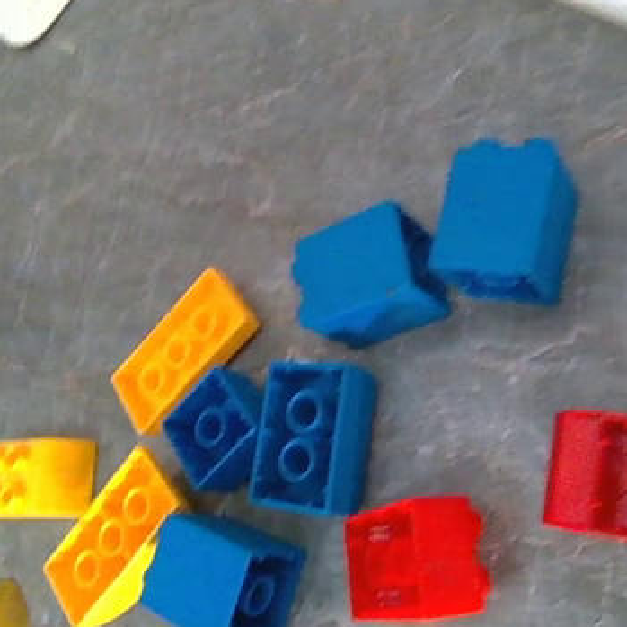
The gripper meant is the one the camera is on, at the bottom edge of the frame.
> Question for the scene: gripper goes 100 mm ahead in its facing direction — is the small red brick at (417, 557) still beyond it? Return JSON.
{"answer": false}
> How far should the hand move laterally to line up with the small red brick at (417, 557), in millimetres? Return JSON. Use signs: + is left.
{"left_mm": -10}
